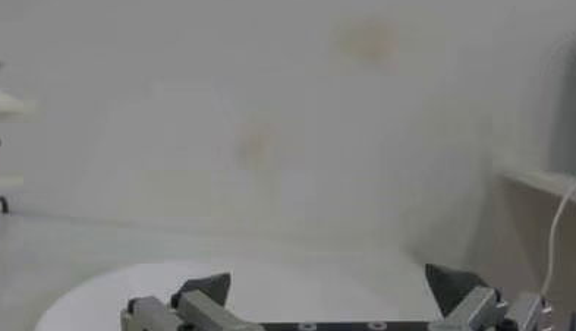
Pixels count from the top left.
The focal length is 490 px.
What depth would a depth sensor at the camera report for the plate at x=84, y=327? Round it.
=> 40 cm
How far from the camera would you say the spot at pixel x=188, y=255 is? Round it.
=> 65 cm
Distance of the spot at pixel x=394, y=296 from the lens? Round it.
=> 58 cm
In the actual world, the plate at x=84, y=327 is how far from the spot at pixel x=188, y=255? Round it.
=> 25 cm
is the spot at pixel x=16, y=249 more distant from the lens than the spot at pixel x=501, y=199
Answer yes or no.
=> no
